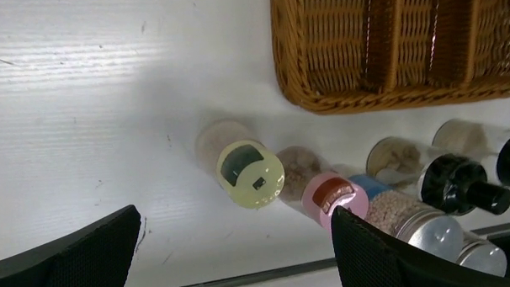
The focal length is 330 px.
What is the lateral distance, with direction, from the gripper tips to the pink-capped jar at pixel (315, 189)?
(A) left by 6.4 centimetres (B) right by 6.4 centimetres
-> B
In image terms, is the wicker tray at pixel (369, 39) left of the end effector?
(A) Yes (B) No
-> B
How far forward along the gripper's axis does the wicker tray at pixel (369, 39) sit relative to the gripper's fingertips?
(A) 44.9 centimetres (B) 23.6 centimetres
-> B
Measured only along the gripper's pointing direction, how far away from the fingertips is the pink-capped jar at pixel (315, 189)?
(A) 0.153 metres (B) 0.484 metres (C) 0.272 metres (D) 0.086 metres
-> D
